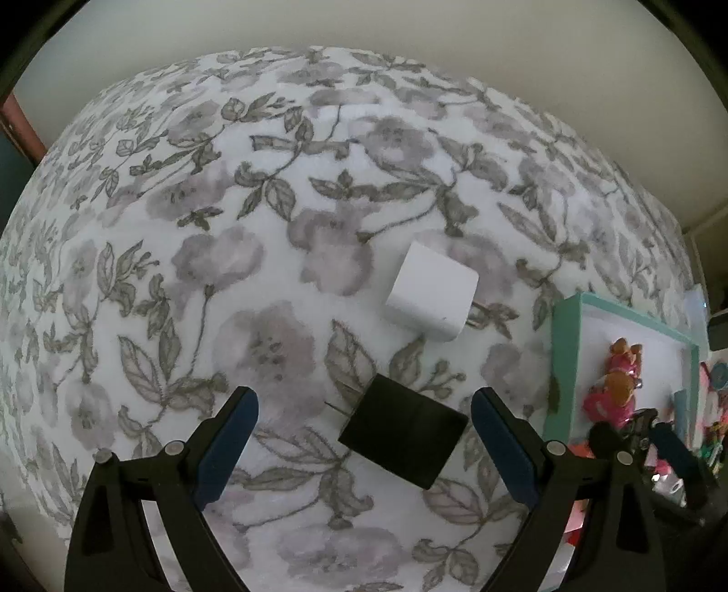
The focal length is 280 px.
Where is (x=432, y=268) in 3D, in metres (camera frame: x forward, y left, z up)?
(0.143, -0.037, 0.024)

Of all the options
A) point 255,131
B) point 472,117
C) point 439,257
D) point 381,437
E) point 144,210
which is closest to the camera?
point 381,437

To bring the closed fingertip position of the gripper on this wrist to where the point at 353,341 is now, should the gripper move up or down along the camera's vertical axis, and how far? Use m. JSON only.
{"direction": "up", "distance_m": 0.019}

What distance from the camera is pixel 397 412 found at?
12.3 cm

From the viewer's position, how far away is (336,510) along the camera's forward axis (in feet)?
0.430

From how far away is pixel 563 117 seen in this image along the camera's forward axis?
0.848 ft

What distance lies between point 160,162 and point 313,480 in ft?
0.954

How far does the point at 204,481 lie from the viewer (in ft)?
0.199

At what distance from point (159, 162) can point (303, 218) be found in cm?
17.3

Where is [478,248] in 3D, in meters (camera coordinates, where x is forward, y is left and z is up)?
(0.176, -0.079, 0.044)

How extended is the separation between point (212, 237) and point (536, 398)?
24.4cm

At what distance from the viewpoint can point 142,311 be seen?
150mm

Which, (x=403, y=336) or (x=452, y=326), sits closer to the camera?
(x=452, y=326)

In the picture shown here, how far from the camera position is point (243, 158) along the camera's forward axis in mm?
184

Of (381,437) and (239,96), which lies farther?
(239,96)

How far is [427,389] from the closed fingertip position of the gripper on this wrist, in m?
0.044

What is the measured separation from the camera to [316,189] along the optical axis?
18.0cm

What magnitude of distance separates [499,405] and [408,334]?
0.075 m

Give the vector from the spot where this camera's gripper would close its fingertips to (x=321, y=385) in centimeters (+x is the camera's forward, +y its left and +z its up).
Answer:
(1.9, 2.3, -0.5)

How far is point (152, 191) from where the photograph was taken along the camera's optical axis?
0.569 feet

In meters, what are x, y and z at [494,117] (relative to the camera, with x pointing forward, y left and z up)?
(0.222, -0.142, 0.210)

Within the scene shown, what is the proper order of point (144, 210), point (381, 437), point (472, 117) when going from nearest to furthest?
1. point (381, 437)
2. point (144, 210)
3. point (472, 117)

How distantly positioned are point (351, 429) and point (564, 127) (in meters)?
0.432

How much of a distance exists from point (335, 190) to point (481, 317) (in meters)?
0.129

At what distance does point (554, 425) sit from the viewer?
0.449 feet

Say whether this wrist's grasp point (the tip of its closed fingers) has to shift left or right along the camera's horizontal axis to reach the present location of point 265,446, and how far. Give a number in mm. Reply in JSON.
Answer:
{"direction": "left", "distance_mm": 54}

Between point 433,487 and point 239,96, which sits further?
point 239,96
